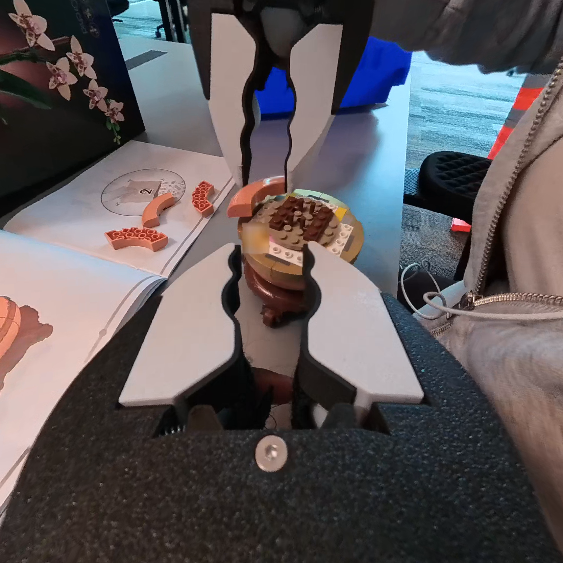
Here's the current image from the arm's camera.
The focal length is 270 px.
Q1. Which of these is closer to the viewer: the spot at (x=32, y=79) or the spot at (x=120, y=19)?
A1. The spot at (x=32, y=79).

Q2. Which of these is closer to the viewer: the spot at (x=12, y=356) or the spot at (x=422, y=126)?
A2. The spot at (x=12, y=356).

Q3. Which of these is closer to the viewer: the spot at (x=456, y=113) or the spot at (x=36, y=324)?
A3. The spot at (x=36, y=324).

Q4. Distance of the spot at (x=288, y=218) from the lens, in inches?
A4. About 6.8 in.

